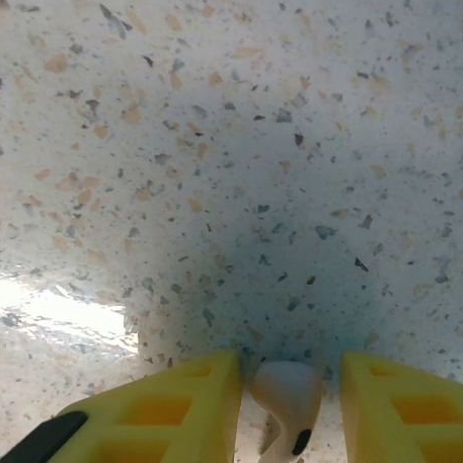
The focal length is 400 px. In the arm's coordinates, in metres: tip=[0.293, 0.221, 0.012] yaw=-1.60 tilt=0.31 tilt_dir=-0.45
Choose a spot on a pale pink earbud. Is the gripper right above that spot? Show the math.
Pale pink earbud: pixel (287, 387)
Going straight down, the gripper lands at: (288, 371)
Gap right in the picture ~ -0.001 m
Gap up in the picture ~ -0.001 m
Picture right, in the arm's axes = (cos(yaw), sin(yaw)) = (cos(-1.60), sin(-1.60)) = (-0.029, -1.000)
Picture up, in the arm's axes = (-sin(yaw), cos(yaw)) = (1.000, -0.029)
Move = gap right * picture right + gap up * picture up = -0.001 * (-0.029, -1.000) + (-0.001) * (1.000, -0.029) = (-0.001, 0.001) m
New position = tip + move = (0.293, 0.221) + (-0.001, 0.001) = (0.292, 0.222) m
Distance to move = sqrt((-0.001)**2 + 0.001**2) = 0.001 m
Lined up (within 0.02 m)? 0.001 < 0.02, so yes
